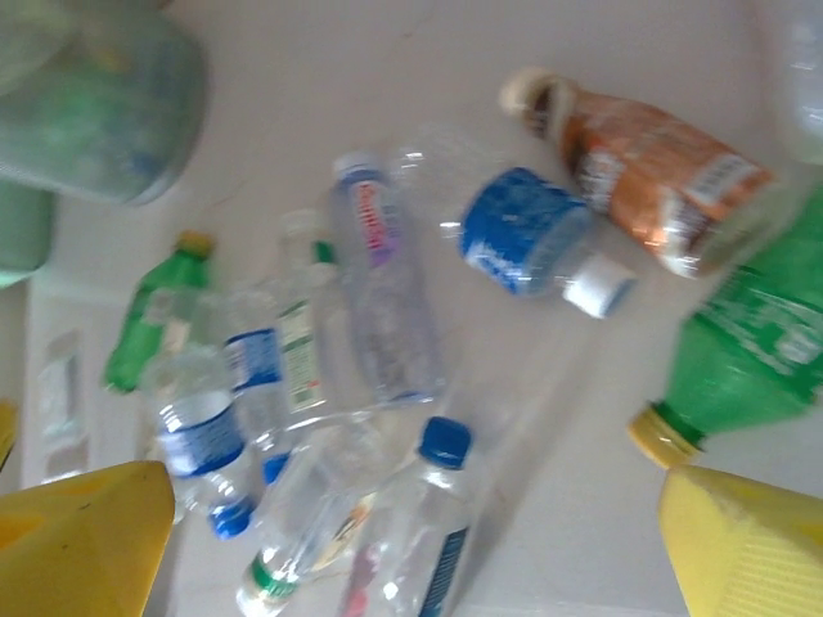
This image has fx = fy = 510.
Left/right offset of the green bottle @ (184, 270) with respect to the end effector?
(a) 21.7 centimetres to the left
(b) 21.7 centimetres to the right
a
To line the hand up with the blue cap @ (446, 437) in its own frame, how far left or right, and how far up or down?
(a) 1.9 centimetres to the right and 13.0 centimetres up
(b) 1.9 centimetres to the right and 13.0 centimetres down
b
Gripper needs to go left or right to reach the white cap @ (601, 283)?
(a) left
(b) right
b
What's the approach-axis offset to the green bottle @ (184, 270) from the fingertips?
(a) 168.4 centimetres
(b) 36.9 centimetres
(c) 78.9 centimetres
b
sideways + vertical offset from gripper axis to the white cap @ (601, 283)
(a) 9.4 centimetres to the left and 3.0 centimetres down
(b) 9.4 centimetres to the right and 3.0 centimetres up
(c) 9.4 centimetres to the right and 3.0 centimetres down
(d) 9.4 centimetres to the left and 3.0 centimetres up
c
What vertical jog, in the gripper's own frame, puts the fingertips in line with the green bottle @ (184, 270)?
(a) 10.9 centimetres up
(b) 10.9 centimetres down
b
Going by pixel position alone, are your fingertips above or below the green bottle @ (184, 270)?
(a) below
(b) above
a
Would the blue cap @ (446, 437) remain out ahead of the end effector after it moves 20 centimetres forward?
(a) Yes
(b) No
b
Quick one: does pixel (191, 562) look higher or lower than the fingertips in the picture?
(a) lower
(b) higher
a
